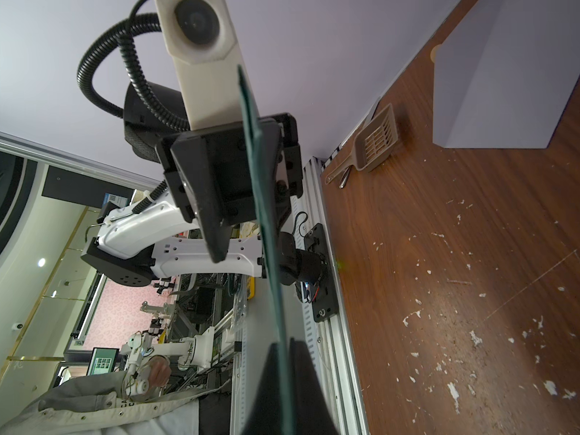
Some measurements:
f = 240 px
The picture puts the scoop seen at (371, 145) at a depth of twenty inches.
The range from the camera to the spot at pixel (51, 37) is sixteen inches.
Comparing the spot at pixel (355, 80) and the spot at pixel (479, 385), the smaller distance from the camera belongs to the spot at pixel (479, 385).
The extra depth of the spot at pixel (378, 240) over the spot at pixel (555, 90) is six inches.
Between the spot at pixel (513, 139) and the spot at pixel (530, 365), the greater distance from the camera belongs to the spot at pixel (513, 139).
